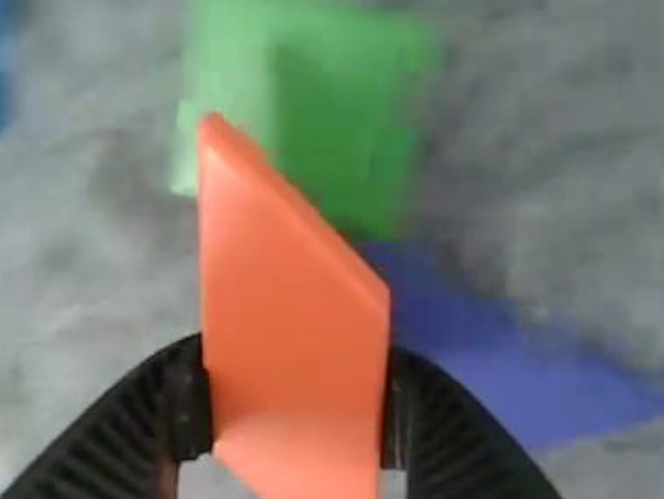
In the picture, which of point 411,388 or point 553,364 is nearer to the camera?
point 411,388

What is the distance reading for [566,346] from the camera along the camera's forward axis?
13.8 centimetres

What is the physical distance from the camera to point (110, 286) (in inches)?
5.50

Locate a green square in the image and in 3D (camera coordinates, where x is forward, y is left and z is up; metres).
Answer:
[323,101], at (0.121, 0.001, 0.023)

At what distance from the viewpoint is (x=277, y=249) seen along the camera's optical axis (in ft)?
0.354

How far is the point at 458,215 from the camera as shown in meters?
0.132

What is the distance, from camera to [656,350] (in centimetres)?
13.7

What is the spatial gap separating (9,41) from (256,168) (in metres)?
0.052

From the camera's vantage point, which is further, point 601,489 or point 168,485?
point 601,489

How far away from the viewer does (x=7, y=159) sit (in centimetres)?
13.4

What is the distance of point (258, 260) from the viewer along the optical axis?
0.110m

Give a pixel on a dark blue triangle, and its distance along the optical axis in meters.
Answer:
(525, 371), 0.140 meters

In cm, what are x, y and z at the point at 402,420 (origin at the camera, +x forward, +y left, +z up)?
(11.5, -1.0, -2.5)

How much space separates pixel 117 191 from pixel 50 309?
1.01 inches

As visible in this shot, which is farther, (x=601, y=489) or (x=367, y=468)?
(x=601, y=489)

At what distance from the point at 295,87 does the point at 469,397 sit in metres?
0.053

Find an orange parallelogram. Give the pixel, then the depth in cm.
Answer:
(287,346), 11.5 cm

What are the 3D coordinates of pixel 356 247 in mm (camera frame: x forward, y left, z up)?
(135, -4, 0)

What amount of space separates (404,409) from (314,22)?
58 mm

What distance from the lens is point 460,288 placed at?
0.447 ft
